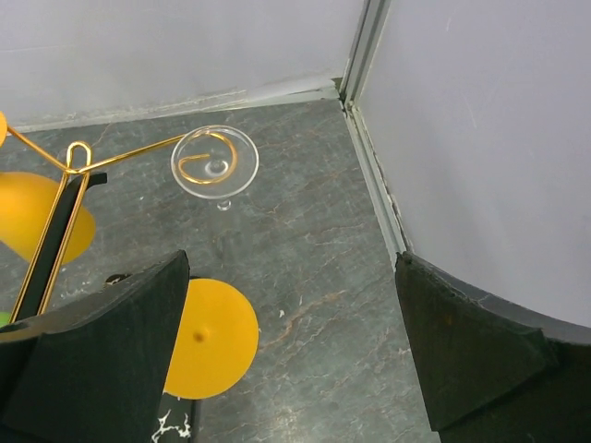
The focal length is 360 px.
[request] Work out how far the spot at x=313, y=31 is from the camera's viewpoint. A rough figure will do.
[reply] 0.59 m
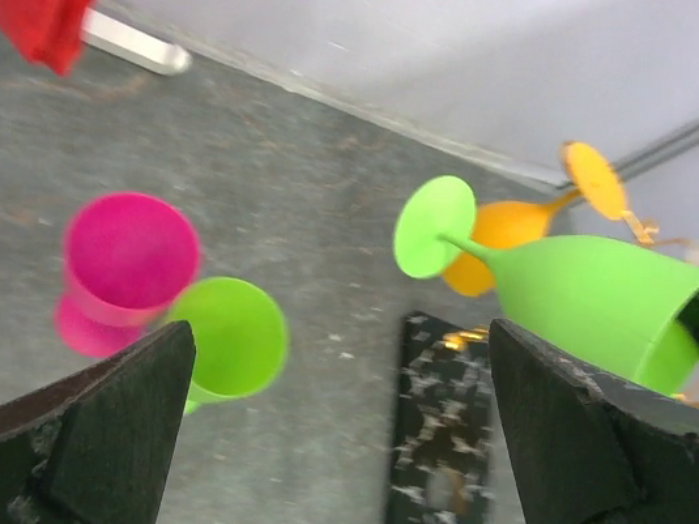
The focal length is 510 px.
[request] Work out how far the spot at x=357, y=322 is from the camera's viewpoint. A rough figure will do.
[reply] 0.61 m
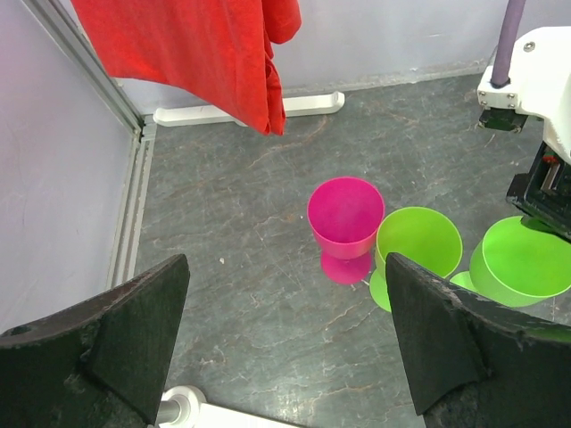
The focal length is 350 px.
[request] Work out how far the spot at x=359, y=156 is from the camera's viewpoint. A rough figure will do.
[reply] 0.61 m
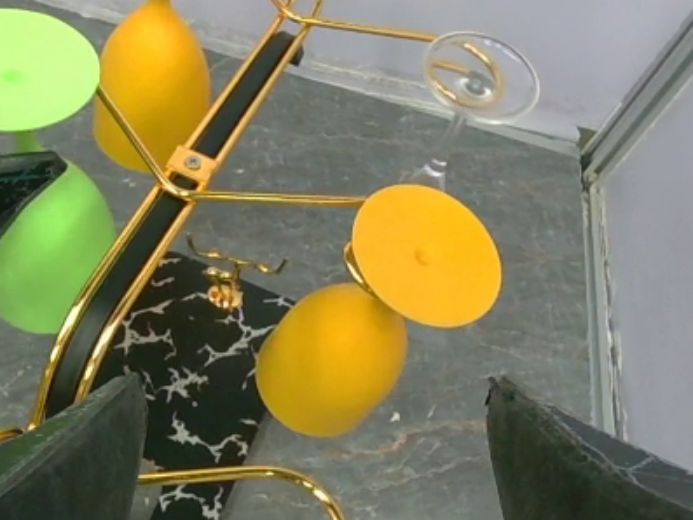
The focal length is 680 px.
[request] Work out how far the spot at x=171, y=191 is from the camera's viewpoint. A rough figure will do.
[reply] 0.30 m
